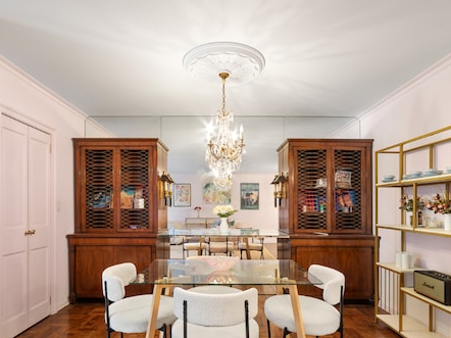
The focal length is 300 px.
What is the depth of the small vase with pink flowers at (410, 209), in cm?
296.9
